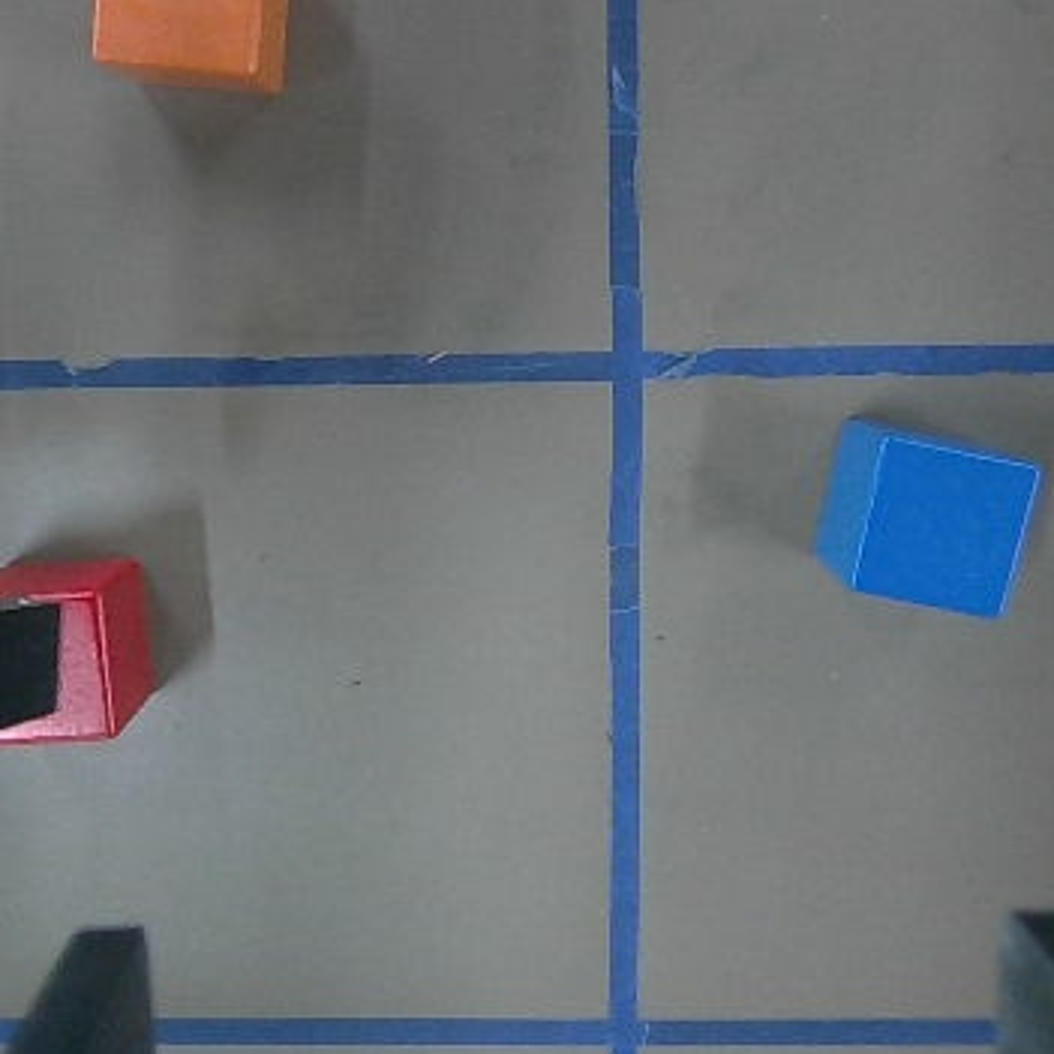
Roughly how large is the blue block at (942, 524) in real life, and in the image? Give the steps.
Real size ≈ 6.2 cm
Endpoints: (826, 496), (1021, 544)
Apparent size = √((1021 − 826)² + (544 − 496)²) = 201 px
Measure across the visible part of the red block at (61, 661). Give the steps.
Real size ≈ 6.0 cm
Endpoints: (58, 561), (64, 738)
Apparent size = √((64 − 58)² + (738 − 561)²) = 177 px
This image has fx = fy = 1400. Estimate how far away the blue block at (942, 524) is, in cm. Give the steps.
Depth = focal length × real size ÷ apparent size = 1400 × 6.2 ÷ 201 = 43.2 cm
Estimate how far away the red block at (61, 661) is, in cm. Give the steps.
Depth = focal length × real size ÷ apparent size = 1400 × 6.0 ÷ 177 = 47.5 cm
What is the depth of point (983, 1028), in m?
0.495
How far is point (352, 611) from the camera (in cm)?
48.3
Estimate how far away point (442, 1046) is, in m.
0.503
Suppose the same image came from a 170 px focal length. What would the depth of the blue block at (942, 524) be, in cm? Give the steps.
Depth = focal length × real size ÷ apparent size = 170 × 6.2 ÷ 201 = 5.2 cm
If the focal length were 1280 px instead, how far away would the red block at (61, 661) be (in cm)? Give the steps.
Depth = focal length × real size ÷ apparent size = 1280 × 6.0 ÷ 177 = 43.4 cm
